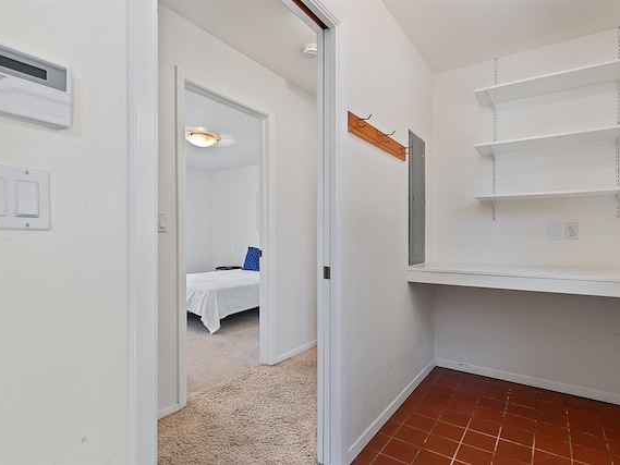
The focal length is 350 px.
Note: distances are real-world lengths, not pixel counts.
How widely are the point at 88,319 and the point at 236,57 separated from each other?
8.13ft

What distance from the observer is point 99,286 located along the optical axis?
2.49 feet

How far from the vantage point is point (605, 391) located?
234 centimetres

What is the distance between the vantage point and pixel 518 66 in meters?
2.65

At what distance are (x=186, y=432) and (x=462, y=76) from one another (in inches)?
129

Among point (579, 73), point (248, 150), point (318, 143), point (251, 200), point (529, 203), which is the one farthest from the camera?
point (251, 200)

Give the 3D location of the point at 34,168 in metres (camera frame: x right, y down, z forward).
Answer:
(-0.52, -0.12, 0.67)

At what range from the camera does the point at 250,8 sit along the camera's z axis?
214cm

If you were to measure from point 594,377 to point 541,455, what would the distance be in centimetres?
101

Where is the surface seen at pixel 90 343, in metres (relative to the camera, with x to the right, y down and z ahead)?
(-0.46, 0.24, 0.74)

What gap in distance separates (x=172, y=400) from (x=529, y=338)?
2.59m

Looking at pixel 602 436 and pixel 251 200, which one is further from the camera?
pixel 251 200

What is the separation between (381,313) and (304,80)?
7.34ft

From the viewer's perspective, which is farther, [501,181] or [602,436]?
[501,181]

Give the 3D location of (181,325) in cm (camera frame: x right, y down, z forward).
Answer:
(-84, 60, 227)

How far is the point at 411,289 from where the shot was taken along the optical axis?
253cm

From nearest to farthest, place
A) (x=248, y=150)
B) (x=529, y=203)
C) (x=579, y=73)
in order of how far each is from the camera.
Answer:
1. (x=579, y=73)
2. (x=529, y=203)
3. (x=248, y=150)

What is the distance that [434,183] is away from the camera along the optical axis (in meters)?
3.02

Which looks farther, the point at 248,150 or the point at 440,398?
the point at 248,150

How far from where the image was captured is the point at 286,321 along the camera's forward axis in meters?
3.13

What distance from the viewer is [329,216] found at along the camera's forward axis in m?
1.68

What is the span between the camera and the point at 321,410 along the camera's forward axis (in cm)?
168

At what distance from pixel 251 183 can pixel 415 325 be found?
481cm
